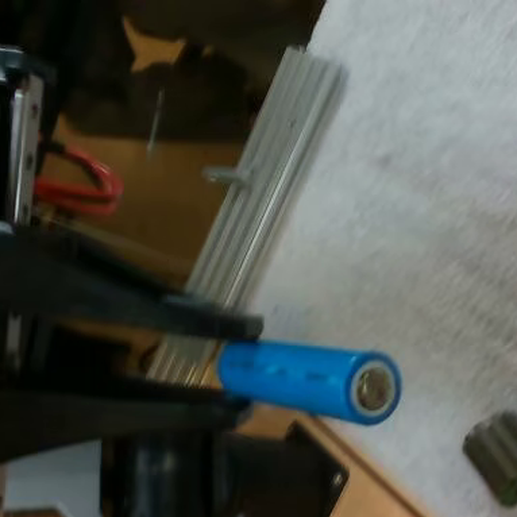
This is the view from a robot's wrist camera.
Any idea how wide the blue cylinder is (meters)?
0.017 m

